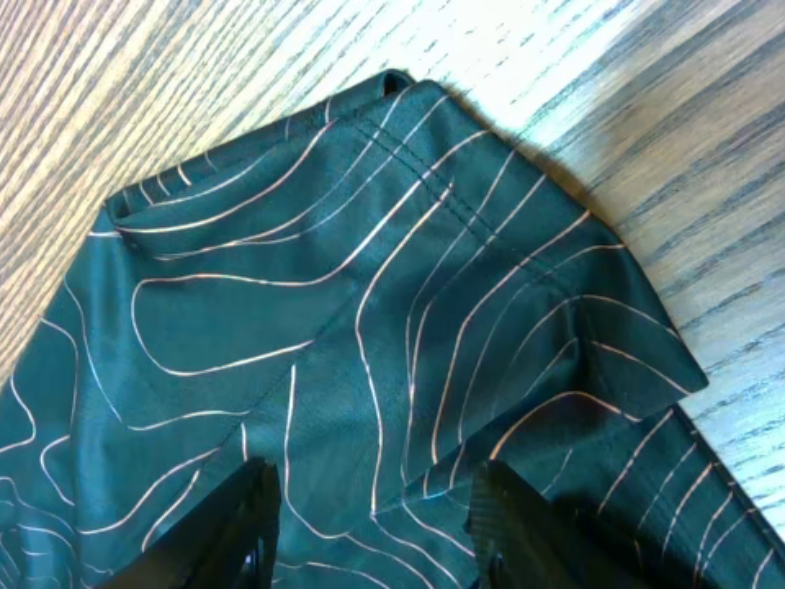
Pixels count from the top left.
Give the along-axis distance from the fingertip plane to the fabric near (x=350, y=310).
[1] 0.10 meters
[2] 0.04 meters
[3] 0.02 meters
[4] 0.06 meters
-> 4
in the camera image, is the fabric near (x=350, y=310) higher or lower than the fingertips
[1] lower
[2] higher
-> 2
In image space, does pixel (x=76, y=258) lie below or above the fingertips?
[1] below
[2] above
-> 2
